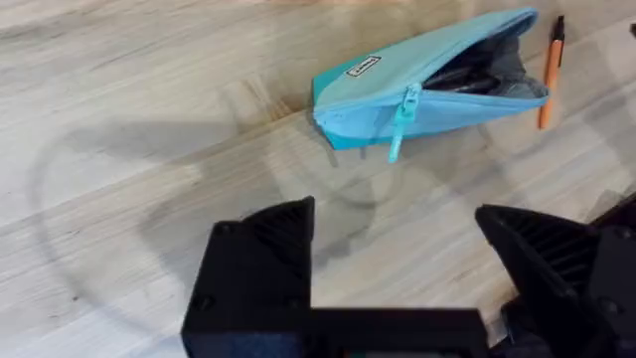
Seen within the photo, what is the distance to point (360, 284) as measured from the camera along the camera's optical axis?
388 mm

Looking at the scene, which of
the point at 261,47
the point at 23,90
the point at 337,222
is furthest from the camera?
the point at 337,222

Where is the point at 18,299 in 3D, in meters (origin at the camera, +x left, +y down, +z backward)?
(0.233, 0.092, -0.284)

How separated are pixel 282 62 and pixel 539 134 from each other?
348mm

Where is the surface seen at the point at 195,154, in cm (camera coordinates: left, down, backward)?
(10.8, -2.5, -32.6)

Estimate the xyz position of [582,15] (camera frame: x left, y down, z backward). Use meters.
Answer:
(-0.361, -0.225, -0.489)

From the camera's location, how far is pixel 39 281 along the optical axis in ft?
0.945

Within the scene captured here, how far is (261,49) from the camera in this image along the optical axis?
343 millimetres

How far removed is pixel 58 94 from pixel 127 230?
0.397 feet

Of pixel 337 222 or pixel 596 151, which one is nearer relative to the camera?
pixel 337 222

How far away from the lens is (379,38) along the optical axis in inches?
15.14

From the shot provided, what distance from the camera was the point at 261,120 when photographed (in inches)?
13.60

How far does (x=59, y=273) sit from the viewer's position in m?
0.293

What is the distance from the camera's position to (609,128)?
518 millimetres

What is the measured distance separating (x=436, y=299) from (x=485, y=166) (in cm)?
17.1

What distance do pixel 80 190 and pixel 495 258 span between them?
45.4cm

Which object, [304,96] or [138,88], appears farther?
[304,96]

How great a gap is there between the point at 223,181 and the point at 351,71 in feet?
0.515

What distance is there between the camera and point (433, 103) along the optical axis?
31.0cm

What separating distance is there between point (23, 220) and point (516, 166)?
51.7cm

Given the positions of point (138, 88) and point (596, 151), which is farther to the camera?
point (596, 151)

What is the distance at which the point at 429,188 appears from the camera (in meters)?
0.415

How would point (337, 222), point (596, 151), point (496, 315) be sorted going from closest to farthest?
point (337, 222)
point (496, 315)
point (596, 151)
